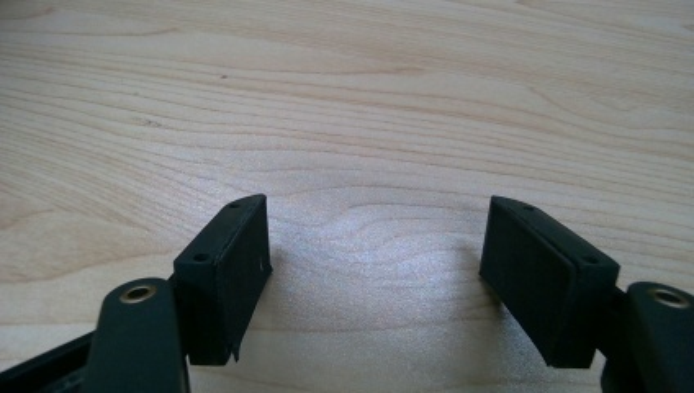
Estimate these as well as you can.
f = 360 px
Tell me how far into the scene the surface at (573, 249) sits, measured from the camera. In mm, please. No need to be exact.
65 mm
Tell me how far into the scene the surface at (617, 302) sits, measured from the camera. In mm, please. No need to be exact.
63 mm
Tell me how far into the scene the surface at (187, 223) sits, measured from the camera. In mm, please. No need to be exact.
117 mm
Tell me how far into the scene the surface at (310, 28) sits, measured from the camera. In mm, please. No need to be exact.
166 mm
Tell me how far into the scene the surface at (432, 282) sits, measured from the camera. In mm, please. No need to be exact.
108 mm
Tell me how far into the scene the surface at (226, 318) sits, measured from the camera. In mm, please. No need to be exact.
66 mm
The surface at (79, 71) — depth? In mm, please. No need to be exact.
152 mm
